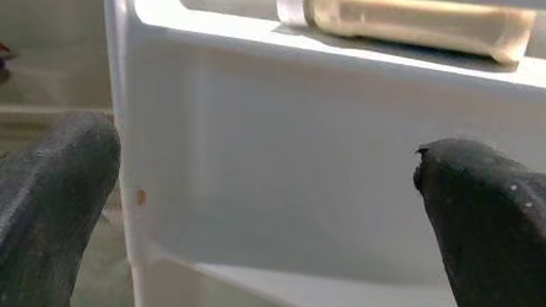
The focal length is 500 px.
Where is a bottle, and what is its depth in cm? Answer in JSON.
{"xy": [493, 31], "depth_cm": 23.8}
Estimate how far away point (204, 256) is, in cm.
42.9
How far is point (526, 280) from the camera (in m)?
0.068
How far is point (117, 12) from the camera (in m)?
0.341
